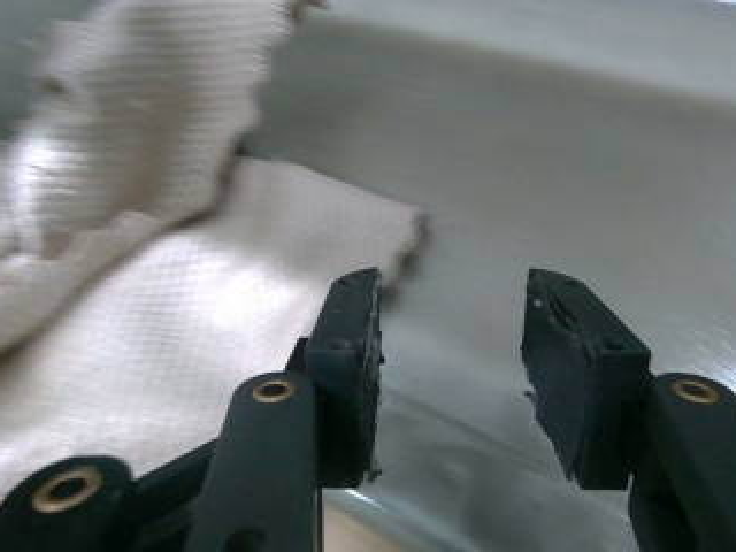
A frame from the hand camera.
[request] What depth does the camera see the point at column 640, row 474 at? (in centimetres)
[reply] Depth: 6.5 cm.
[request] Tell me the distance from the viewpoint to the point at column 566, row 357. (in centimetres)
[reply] Depth: 7.3 cm.
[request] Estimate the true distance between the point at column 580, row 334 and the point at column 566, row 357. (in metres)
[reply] Around 0.005 m, point to point.
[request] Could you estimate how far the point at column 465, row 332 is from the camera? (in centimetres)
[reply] About 13.6 cm.
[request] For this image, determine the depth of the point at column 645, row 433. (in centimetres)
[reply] Approximately 6.6 cm.
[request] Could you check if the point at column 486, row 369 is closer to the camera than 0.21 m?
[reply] Yep
